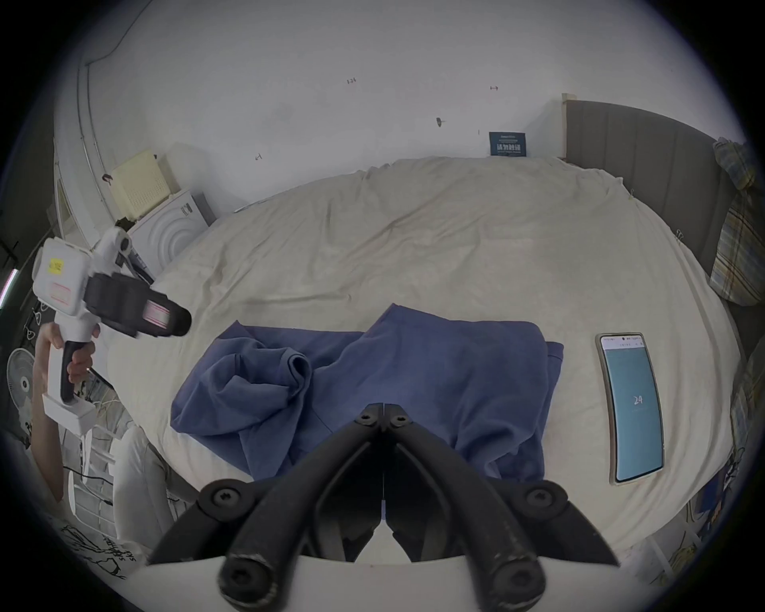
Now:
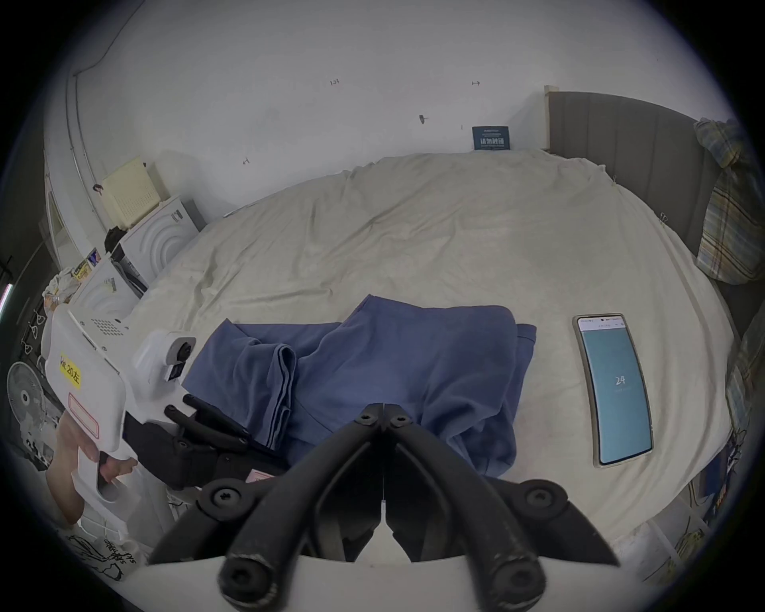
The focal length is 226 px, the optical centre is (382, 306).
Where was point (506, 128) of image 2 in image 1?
[523, 135]
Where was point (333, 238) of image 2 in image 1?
[351, 241]
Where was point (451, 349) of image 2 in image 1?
[483, 367]
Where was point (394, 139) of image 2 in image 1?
[410, 141]
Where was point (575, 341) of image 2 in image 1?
[598, 360]
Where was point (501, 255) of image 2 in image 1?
[526, 268]
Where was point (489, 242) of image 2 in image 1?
[514, 253]
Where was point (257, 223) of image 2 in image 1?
[269, 220]
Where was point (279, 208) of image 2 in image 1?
[291, 207]
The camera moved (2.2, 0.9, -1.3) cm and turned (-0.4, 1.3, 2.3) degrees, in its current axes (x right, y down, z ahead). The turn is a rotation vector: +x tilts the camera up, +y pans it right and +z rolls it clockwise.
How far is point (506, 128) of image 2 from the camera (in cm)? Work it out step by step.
Match in image 1: (523, 135)
Lens distortion: too large to triangulate
Depth by eye ≈ 72.3 cm
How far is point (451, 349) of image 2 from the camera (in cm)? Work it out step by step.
Match in image 1: (483, 367)
Lens distortion: too large to triangulate
Depth by eye ≈ 18.3 cm
